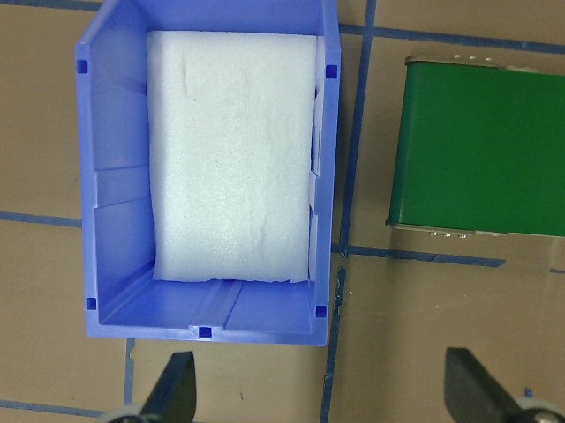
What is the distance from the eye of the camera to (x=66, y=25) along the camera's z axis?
1.456 ft

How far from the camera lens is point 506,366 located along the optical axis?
487 millimetres

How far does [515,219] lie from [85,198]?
388mm

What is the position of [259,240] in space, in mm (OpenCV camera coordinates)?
(-28, 29, 437)

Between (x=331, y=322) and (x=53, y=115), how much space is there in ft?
1.30

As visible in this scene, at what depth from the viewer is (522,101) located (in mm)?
378

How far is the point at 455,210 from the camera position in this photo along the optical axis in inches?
15.33

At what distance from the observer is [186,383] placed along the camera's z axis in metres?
0.13

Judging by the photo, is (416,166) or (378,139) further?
(378,139)

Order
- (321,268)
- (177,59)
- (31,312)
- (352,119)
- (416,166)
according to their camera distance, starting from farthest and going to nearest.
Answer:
(31,312) > (352,119) > (177,59) > (416,166) > (321,268)

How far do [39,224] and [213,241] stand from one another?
0.700 ft

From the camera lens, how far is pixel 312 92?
0.42 meters

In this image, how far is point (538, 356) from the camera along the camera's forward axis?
1.590 ft

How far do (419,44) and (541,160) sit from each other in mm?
172

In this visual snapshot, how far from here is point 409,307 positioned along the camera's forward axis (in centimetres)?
47.9

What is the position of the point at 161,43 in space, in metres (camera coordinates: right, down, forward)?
(-0.125, -0.172, 0.415)

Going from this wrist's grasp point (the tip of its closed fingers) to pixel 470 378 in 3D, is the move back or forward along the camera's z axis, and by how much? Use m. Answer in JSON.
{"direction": "back", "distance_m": 0.037}

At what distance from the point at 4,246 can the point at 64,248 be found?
0.237ft

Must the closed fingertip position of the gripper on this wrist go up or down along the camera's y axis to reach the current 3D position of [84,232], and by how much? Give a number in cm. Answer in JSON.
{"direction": "up", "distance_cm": 4.2}

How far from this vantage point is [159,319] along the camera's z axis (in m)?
0.36

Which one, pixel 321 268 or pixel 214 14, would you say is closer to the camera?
pixel 321 268

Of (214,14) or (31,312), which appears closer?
(214,14)

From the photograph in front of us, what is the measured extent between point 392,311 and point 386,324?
0.69 inches

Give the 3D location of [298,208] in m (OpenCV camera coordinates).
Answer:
(0.015, -0.005, 0.432)

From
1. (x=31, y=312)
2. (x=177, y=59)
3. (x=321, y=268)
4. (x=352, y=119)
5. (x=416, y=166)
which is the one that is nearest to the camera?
(x=321, y=268)

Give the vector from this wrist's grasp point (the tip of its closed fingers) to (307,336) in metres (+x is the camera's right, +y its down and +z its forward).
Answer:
(0.006, 0.045, 0.180)

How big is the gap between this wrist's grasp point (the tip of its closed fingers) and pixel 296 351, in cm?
34.6
